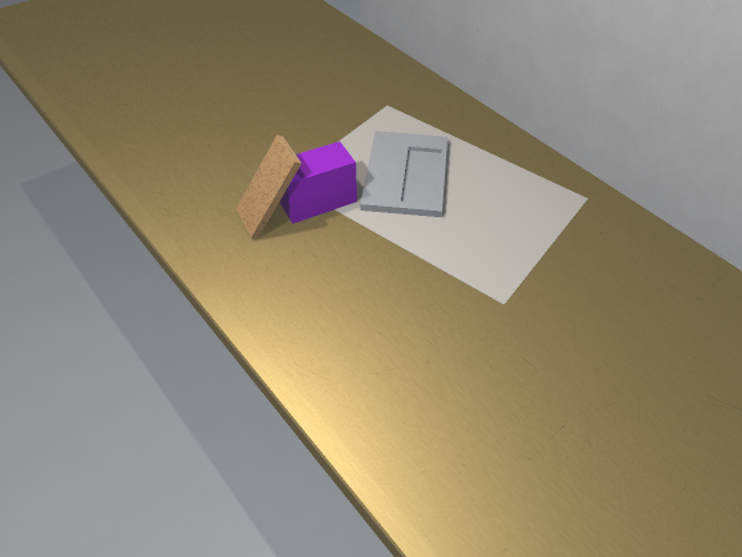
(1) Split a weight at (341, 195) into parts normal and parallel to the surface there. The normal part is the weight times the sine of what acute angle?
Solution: 0 degrees
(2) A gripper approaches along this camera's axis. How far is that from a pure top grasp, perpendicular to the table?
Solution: 40 degrees
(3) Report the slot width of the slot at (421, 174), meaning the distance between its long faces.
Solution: 0.04 meters
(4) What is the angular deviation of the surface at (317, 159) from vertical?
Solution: 90 degrees
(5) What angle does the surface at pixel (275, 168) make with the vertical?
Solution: 35 degrees
